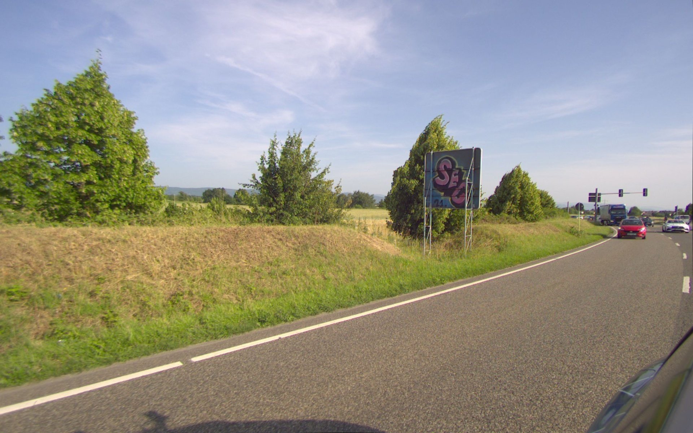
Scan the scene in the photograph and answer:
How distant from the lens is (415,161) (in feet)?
64.8

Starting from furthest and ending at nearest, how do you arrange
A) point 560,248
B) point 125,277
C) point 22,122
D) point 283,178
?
1. point 560,248
2. point 283,178
3. point 22,122
4. point 125,277

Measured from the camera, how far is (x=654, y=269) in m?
10.4

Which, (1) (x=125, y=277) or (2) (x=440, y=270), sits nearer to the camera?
(1) (x=125, y=277)

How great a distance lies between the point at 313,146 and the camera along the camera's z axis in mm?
11773

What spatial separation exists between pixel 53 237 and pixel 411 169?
16.1 metres

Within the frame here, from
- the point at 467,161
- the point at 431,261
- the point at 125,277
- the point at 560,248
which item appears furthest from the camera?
the point at 560,248

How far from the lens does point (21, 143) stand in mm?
7899

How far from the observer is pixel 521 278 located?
884cm

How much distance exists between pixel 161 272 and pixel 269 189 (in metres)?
5.89

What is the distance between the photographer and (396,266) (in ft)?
30.4

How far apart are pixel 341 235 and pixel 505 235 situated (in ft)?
37.9

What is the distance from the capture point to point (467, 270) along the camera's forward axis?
30.9ft

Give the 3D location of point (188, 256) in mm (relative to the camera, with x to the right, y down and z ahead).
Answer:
(-2735, 750, 6381)

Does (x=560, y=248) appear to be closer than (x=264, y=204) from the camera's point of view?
No

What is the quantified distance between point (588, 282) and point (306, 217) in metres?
7.96

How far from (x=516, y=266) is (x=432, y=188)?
5.21 m

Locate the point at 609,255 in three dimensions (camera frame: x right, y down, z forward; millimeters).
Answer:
(10542, 1623, 14113)

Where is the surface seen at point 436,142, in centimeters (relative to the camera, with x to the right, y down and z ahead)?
(486, -346, 1843)

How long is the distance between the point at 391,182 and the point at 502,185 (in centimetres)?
1572

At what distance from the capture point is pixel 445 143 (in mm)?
18263

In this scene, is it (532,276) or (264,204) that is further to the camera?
(264,204)

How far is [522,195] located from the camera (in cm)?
2954
